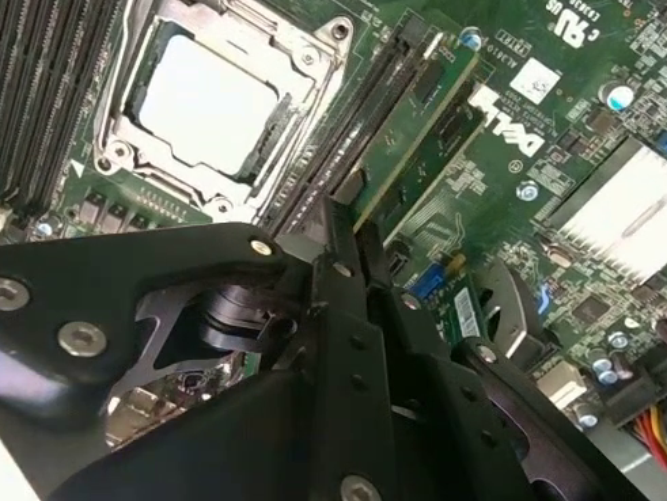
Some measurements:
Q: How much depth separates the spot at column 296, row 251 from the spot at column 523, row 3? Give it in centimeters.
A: 4.3 centimeters
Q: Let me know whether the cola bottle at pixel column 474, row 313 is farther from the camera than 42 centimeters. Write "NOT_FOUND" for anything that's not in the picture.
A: NOT_FOUND
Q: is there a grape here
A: no
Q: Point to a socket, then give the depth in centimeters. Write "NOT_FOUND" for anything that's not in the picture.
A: column 213, row 91, 19.3 centimeters
